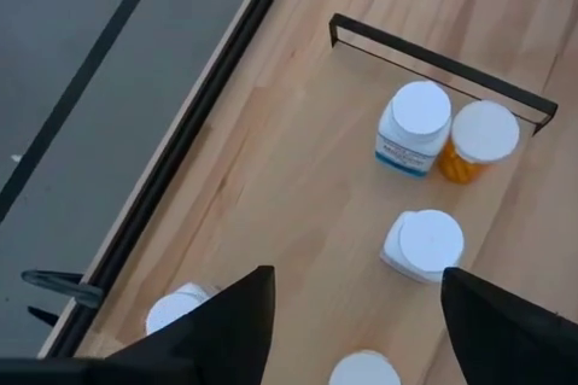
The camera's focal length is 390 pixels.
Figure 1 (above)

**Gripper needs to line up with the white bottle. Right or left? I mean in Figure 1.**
right

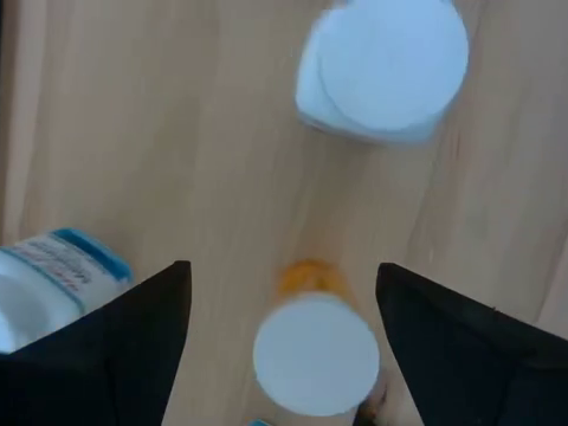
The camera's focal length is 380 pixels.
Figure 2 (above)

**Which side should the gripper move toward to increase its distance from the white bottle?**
right

